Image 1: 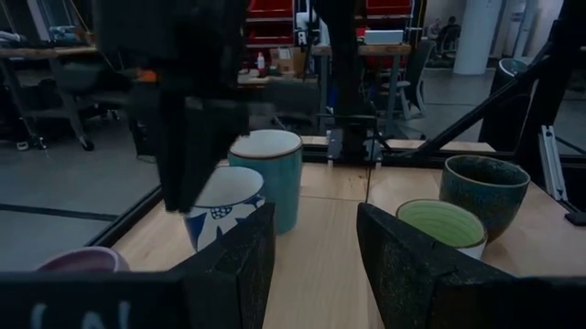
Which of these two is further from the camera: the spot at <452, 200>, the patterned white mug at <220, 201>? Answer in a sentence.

Of the spot at <452, 200> and the patterned white mug at <220, 201>, the more remote from the camera is the spot at <452, 200>.

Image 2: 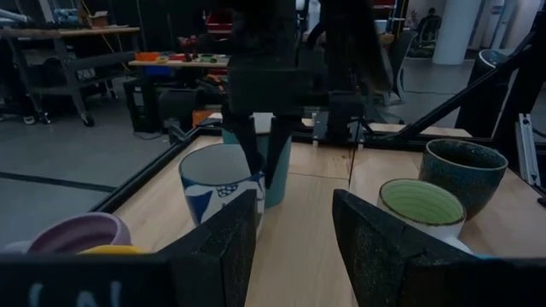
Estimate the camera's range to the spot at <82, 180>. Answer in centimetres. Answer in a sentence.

The distance from the camera to the spot at <82, 180> is 216.7 centimetres.

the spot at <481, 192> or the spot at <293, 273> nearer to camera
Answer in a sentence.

Between the spot at <481, 192> and the spot at <293, 273>, the lens is nearest to the spot at <293, 273>.

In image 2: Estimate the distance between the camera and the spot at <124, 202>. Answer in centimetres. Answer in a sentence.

The range from the camera to the spot at <124, 202> is 46.7 centimetres.

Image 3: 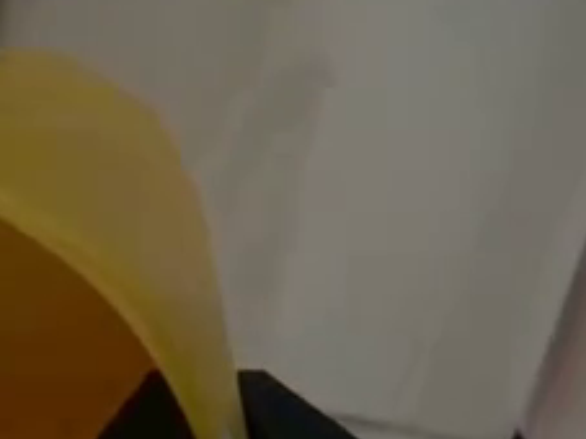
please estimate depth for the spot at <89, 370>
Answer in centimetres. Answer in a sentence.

From the viewpoint of this photo, the spot at <89, 370> is 15.6 centimetres away.

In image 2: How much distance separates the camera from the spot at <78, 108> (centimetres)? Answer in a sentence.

The camera sees the spot at <78, 108> at a depth of 322.7 centimetres.

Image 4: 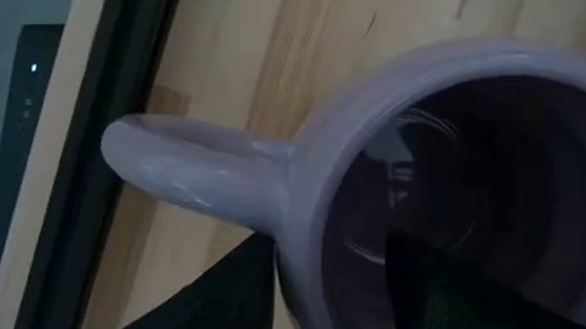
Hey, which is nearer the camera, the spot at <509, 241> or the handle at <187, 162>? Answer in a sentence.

Between the spot at <509, 241> and the handle at <187, 162>, the one more in the foreground is the handle at <187, 162>.

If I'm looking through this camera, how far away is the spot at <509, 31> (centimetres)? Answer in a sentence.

The camera sees the spot at <509, 31> at a depth of 17.4 centimetres.

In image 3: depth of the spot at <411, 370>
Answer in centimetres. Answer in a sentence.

The spot at <411, 370> is at a depth of 28.9 centimetres.

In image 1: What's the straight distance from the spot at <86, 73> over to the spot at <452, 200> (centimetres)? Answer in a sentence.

Measured point to point, the spot at <86, 73> and the spot at <452, 200> are 42.6 centimetres apart.

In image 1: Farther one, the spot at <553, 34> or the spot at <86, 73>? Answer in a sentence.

Of the pair the spot at <553, 34> and the spot at <86, 73>, the one farther out is the spot at <553, 34>.

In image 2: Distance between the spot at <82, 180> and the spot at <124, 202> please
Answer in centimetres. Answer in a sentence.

Measured in 3D, the distance from the spot at <82, 180> to the spot at <124, 202> is 212.5 centimetres.

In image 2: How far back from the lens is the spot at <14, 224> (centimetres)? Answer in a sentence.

In camera coordinates, the spot at <14, 224> has a depth of 168.9 centimetres.

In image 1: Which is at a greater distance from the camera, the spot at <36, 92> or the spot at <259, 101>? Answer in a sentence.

Checking the spot at <36, 92> against the spot at <259, 101>, the farther from the camera turns out to be the spot at <36, 92>.

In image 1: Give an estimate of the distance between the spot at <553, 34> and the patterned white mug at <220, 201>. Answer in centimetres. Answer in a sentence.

The distance separating the spot at <553, 34> and the patterned white mug at <220, 201> is roughly 62.5 centimetres.

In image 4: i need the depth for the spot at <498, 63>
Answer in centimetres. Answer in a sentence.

The spot at <498, 63> lies at roughly 9.2 centimetres from the camera.

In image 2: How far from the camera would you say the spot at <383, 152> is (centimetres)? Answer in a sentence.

The spot at <383, 152> appears at a camera distance of 64.8 centimetres.

